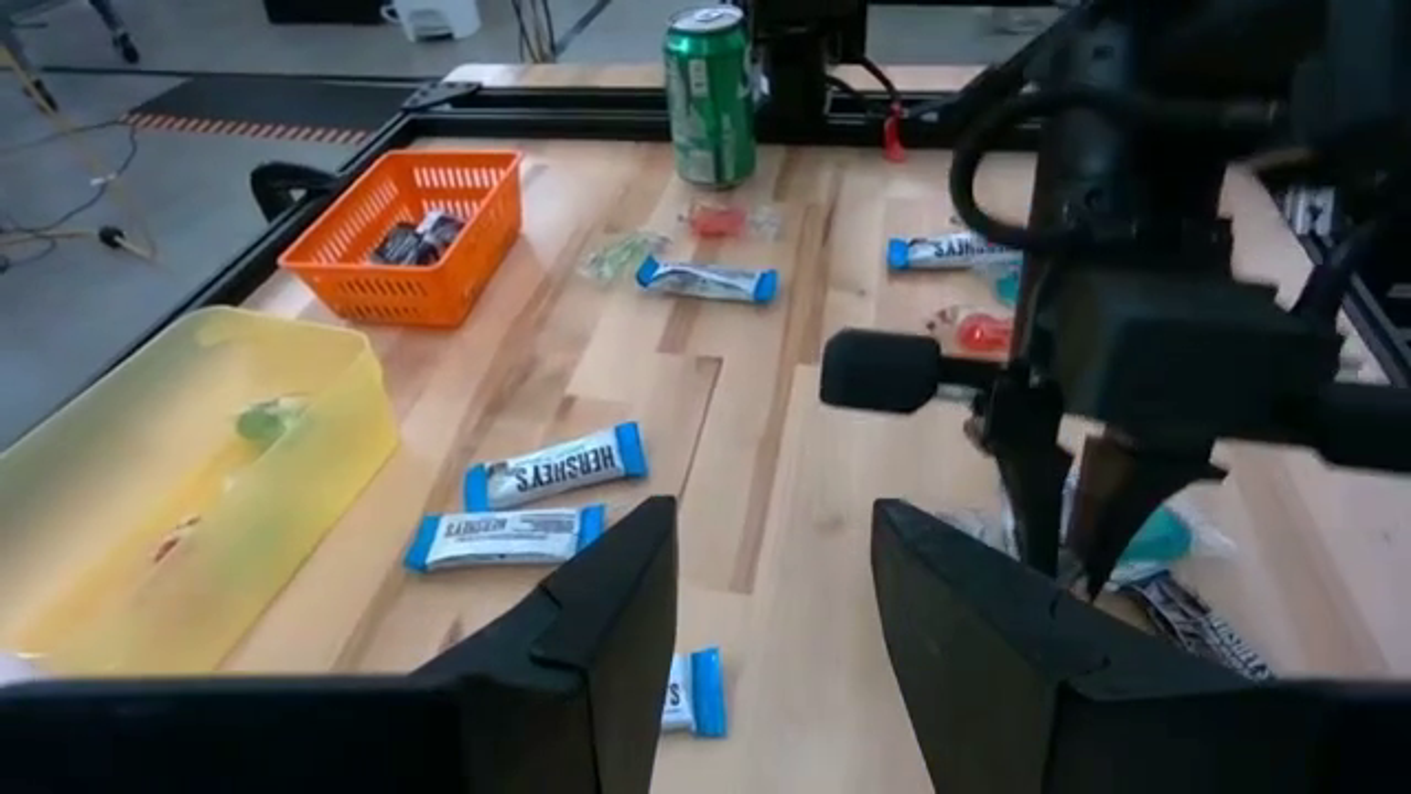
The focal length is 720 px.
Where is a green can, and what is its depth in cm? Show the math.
Location: (708, 43)
Edges: (669, 100), (753, 95)
Size in the image = sqrt((753 - 669)**2 + (100 - 95)**2) = 84 px
Physical size ~ 6.2 cm
Distance from the camera = focal length * physical size / size in the image = 720 * 6.2 / 84 = 53.1 cm
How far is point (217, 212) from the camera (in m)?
2.396
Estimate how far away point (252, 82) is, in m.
3.201
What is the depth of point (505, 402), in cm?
41.8
